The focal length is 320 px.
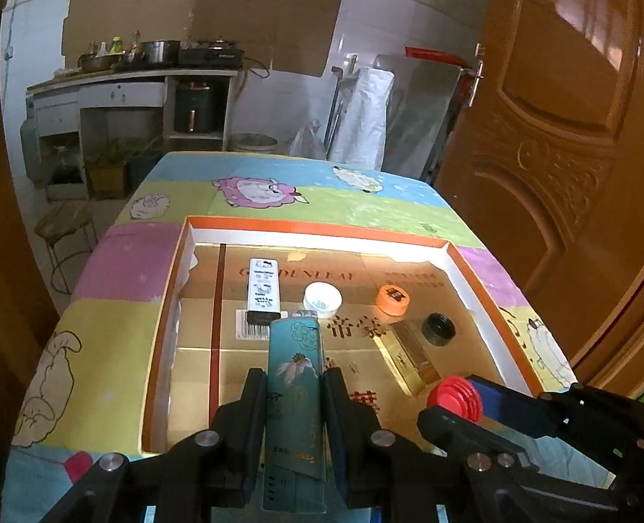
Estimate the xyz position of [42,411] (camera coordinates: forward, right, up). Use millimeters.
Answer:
(129, -182, -93)

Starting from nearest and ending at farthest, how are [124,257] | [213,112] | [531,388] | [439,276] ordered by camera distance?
[531,388] < [124,257] < [439,276] < [213,112]

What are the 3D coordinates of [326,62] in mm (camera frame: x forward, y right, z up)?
(1753, 52, 1281)

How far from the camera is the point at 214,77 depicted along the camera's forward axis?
1351 millimetres

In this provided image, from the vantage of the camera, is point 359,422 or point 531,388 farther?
point 531,388

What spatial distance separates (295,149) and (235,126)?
813 mm

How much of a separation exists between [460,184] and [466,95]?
33.2 centimetres

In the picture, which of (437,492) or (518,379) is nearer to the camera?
(437,492)

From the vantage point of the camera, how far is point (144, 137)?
61.32 inches

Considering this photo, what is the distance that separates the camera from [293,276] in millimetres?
295

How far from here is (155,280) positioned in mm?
252

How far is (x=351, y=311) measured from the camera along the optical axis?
268mm

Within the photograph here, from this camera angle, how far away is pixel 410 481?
5.8 centimetres

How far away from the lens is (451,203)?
104.2 centimetres

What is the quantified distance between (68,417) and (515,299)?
0.488m

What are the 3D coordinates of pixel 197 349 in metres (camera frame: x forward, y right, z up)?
(0.205, -0.087, -0.061)

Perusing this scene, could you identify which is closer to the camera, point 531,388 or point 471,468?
point 471,468

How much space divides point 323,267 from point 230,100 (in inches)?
56.29

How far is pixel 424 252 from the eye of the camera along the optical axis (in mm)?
366

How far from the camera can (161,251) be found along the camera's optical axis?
0.286 metres

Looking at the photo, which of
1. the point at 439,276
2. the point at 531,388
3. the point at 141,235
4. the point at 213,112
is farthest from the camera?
the point at 213,112

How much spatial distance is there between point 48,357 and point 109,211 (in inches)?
62.79

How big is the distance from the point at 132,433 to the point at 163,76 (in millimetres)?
1621
